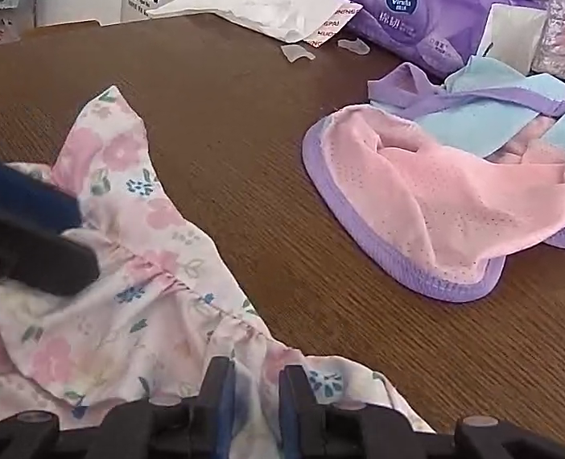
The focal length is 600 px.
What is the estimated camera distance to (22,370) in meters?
0.15

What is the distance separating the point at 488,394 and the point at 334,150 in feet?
0.45

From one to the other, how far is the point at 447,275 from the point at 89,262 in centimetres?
12.8

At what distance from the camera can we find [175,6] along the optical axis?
0.46 meters

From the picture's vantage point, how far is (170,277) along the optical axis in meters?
0.18

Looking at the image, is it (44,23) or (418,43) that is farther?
(44,23)

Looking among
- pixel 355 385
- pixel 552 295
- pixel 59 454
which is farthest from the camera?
pixel 552 295

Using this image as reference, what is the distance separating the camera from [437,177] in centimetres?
26.3

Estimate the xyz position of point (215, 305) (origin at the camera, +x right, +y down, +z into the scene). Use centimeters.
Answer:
(-2.0, 2.3, 17.9)

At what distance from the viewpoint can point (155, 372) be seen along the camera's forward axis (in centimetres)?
15.8

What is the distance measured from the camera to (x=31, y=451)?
75mm

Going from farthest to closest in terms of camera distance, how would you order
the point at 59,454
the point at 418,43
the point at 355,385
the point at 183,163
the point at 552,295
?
the point at 418,43, the point at 183,163, the point at 552,295, the point at 355,385, the point at 59,454

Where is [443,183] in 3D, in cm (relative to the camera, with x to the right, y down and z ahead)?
(7.2, -2.1, 26.1)

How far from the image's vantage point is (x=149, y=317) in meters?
0.17

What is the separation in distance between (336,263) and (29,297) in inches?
4.58

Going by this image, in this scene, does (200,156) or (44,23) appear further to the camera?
(44,23)

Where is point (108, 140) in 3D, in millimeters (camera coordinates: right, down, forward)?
(-62, -32, 207)

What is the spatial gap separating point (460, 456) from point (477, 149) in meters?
0.24

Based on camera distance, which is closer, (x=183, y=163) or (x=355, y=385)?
(x=355, y=385)

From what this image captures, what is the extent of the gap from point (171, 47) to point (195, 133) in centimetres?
11.3

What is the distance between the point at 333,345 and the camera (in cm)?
19.7

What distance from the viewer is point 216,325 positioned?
0.17m

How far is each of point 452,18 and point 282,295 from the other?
0.850ft
